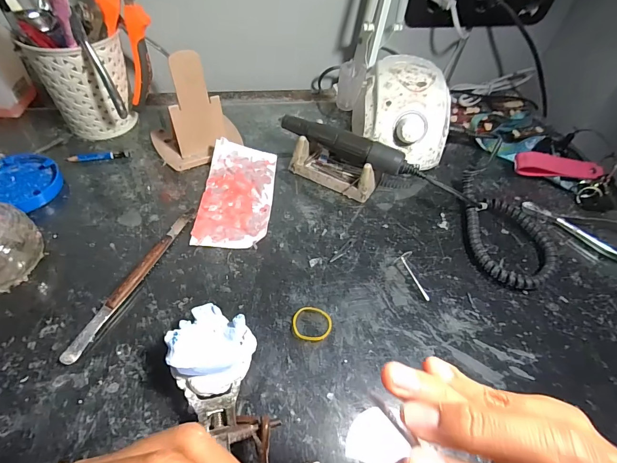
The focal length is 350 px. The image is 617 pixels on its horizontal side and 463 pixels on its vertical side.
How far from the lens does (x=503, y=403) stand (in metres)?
0.15

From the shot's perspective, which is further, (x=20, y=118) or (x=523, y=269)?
(x=20, y=118)

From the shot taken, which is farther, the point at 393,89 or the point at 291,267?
the point at 393,89

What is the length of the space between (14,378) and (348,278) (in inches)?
10.87

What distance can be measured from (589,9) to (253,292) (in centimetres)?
61.2

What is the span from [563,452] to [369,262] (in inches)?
9.75

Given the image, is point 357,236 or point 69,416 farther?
point 357,236

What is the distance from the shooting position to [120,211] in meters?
0.35

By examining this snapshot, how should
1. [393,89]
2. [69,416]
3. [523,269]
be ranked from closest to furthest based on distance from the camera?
[69,416]
[523,269]
[393,89]

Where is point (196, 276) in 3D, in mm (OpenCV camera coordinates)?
(-104, 41, 313)

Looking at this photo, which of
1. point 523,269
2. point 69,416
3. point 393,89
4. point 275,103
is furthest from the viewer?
point 275,103

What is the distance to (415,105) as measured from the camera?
402 mm

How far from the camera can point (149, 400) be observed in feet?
0.80

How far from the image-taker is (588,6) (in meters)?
0.52

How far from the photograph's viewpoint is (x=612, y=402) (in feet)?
0.93

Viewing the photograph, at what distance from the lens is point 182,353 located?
23.0 cm

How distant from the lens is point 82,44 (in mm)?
334

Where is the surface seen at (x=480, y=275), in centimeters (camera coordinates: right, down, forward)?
(16.8, 4.4, 35.0)

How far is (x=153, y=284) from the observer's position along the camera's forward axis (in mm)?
303

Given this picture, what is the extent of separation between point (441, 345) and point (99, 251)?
12.59 inches

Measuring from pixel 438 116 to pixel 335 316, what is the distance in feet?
0.85

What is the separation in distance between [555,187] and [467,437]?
0.44m

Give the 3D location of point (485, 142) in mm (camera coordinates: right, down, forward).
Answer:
(234, -118, 481)
